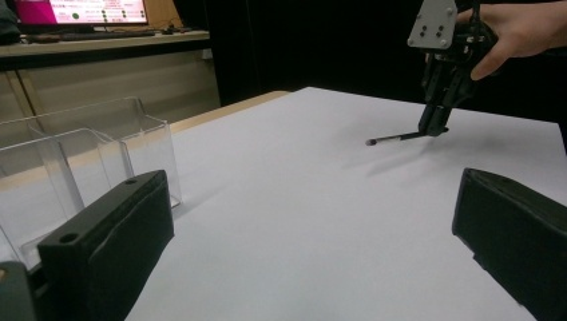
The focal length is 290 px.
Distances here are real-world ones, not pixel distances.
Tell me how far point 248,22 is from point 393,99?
816 millimetres

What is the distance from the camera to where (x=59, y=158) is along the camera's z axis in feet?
0.636

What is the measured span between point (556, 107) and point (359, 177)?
0.828 meters

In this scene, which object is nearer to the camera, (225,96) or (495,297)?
(495,297)

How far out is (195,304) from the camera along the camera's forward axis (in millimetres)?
196

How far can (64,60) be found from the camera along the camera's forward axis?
91.0cm

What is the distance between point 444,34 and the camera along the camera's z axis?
309 mm

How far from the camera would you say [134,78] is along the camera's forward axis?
4.942 feet

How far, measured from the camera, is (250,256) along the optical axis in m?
0.235

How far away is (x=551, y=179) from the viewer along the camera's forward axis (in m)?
0.340

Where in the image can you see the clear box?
(80,167)

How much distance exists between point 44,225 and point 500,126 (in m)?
0.618

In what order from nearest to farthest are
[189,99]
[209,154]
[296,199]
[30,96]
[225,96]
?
[296,199], [209,154], [30,96], [225,96], [189,99]

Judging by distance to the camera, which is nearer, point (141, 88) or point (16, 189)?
point (16, 189)

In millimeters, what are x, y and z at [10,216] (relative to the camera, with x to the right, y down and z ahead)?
(-177, 36, 186)

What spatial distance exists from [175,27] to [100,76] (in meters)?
0.862

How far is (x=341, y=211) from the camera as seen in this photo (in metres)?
0.287

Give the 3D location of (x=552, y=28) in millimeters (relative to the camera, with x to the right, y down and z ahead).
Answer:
(292, -143, 313)
